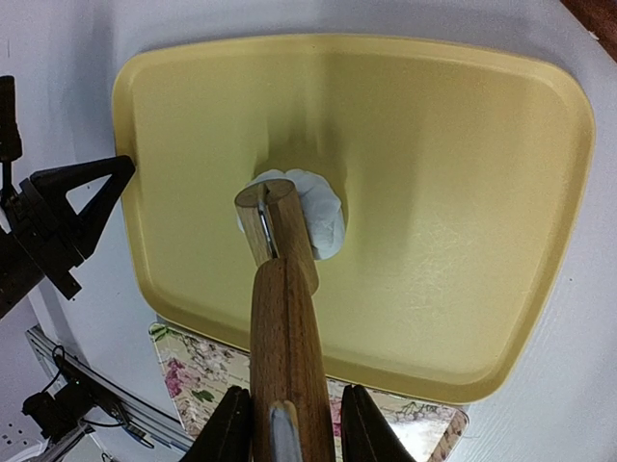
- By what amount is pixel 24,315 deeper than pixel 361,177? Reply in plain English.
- Looks like 32.3 centimeters.
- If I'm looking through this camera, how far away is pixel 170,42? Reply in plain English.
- 19.2 centimeters from the camera.
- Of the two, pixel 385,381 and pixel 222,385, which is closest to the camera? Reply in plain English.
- The closer one is pixel 385,381.
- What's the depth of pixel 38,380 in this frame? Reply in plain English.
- It's roughly 53.9 centimeters from the lens.
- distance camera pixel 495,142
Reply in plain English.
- Its depth is about 14.5 centimeters.
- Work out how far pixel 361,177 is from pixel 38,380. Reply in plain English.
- Just about 81.9 centimeters.
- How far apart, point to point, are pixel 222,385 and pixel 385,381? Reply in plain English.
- My estimate is 16.8 centimeters.
